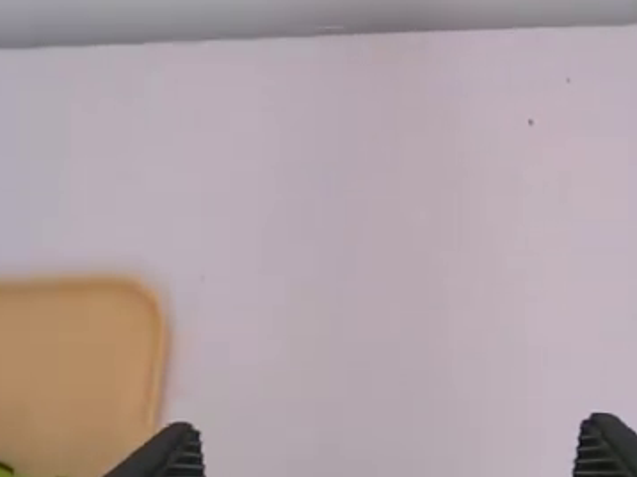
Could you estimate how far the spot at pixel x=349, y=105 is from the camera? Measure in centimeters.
43.9 centimeters
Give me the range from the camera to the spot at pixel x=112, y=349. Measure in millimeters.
354 millimeters
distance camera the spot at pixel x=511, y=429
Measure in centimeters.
31.6 centimeters
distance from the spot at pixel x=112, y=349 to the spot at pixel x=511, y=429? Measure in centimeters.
19.5 centimeters
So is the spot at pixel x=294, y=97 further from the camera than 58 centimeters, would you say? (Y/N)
N
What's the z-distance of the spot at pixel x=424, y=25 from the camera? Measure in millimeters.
499 millimeters
